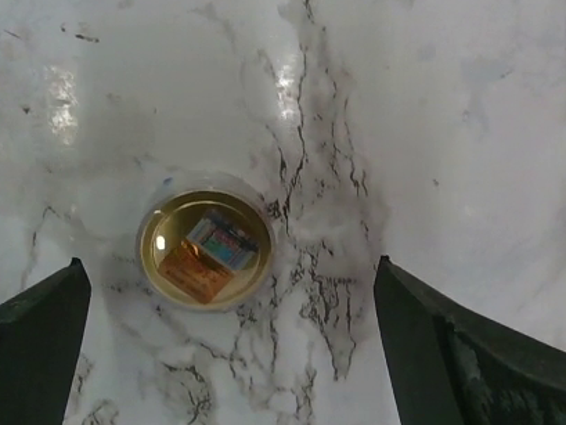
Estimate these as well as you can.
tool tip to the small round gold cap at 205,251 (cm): 1.0
